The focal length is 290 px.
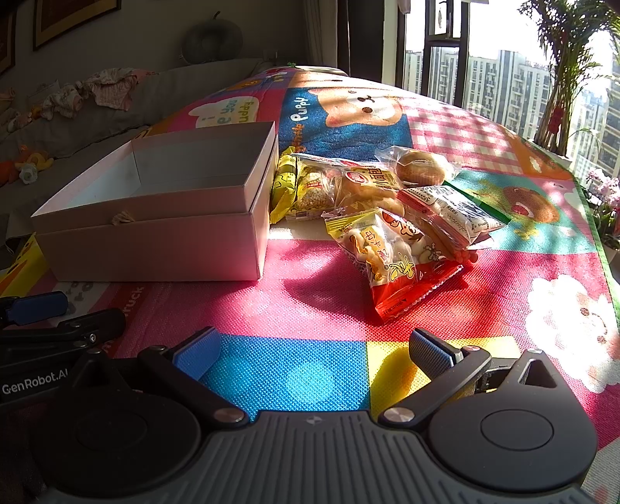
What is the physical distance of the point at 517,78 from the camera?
157.1 cm

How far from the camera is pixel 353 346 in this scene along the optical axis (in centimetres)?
15.2

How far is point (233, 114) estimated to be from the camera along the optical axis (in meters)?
0.412

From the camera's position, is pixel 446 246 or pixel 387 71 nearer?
pixel 446 246

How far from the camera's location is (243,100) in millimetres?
432

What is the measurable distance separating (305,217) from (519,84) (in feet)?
8.407

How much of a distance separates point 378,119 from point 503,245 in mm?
280

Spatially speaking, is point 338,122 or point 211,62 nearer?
point 338,122

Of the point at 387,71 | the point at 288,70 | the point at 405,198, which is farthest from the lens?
the point at 387,71

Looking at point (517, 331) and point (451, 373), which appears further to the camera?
point (517, 331)

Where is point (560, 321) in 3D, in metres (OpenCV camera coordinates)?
(0.183, 0.044, 0.154)

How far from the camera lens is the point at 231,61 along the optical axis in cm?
111.1

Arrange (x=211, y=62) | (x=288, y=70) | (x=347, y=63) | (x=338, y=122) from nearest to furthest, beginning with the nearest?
(x=338, y=122)
(x=288, y=70)
(x=347, y=63)
(x=211, y=62)

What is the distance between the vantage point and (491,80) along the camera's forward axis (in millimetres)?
1879

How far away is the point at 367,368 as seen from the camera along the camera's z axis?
0.461ft

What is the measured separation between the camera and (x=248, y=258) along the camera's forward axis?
0.179 meters

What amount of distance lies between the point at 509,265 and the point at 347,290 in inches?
5.78

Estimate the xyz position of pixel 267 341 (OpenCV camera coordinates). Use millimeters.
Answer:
(-26, 44, 154)

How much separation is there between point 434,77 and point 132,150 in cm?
349.1

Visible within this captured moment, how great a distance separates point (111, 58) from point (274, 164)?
5.283 feet

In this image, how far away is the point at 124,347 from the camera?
14.4 cm

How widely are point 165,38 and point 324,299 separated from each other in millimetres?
1665

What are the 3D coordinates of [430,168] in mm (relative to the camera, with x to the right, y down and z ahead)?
(115, -93, 260)
